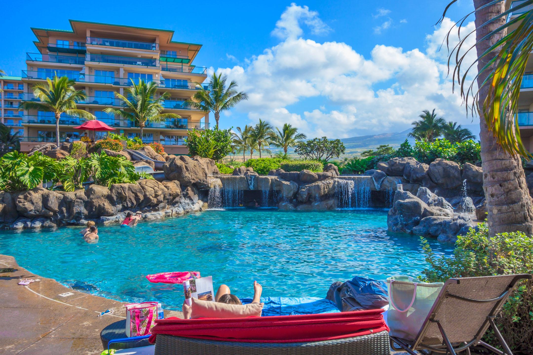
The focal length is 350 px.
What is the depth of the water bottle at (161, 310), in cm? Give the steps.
Opposite edges: (159, 302), (161, 319)
Physical span ~ 14.0 cm
Apparent span = sqrt((161 - 159)**2 + (319 - 302)**2) = 17 px
Depth = focal length * physical span / apparent span = 350 * 14.0 / 17 = 288.2 cm
